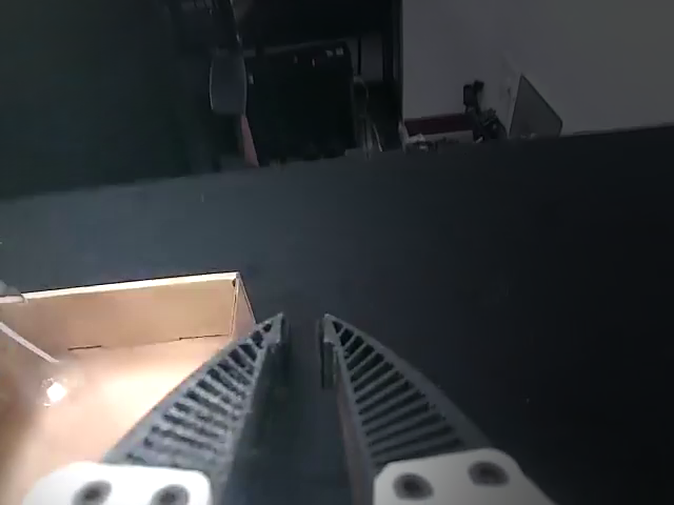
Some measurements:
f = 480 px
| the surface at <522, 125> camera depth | 128 centimetres |
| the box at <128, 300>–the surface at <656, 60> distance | 78 centimetres |
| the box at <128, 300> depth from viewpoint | 26 centimetres |
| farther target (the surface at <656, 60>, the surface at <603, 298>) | The surface at <656, 60> |
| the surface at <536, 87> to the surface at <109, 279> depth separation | 81 centimetres |
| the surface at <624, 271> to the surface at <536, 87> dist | 101 centimetres |
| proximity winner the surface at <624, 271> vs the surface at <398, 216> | The surface at <624, 271> |
